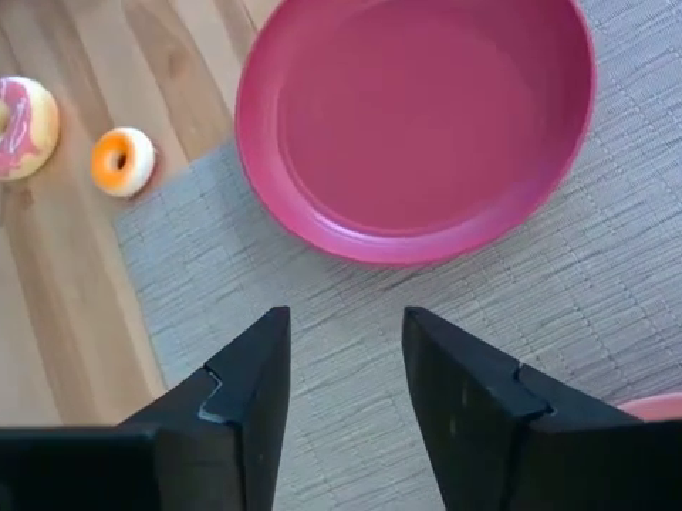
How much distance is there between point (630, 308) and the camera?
0.24 metres

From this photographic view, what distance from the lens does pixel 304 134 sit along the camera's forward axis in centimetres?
28.9

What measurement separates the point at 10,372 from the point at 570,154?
0.40 meters

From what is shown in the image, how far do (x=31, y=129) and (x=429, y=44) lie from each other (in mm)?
292

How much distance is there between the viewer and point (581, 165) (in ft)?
0.83

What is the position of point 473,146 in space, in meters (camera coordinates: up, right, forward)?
(0.061, 0.074, 0.264)

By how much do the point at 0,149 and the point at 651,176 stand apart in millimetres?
427

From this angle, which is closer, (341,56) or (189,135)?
(341,56)

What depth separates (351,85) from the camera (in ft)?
0.94

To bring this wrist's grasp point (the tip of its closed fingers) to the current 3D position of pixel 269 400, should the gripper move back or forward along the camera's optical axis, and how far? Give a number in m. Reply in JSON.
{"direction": "back", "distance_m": 0.035}

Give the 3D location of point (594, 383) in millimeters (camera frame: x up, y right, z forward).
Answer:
(-64, 126, 237)

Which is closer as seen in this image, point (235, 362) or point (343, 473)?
point (235, 362)

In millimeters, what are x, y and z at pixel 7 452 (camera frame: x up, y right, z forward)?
(-14, -24, 31)

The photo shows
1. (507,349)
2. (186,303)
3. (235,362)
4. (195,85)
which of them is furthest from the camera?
(195,85)

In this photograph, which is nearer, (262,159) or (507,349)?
(507,349)

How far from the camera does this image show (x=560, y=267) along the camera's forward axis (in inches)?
9.79

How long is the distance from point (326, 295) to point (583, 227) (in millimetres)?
144

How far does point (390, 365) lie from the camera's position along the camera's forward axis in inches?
10.35

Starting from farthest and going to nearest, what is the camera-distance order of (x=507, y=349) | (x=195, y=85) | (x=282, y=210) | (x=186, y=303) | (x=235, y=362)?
(x=195, y=85) → (x=186, y=303) → (x=282, y=210) → (x=507, y=349) → (x=235, y=362)

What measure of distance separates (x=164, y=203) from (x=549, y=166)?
0.24m

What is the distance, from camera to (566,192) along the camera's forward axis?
0.833 feet

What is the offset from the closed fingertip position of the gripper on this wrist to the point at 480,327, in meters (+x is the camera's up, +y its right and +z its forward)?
(-0.020, 0.072, 0.145)

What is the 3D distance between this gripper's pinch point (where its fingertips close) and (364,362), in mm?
163

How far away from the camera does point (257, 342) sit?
0.275 ft

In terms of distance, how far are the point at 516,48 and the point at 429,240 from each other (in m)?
0.12

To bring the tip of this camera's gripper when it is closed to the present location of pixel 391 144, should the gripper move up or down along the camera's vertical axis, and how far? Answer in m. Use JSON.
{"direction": "up", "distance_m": 0.085}

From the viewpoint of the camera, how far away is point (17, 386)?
1.076 ft
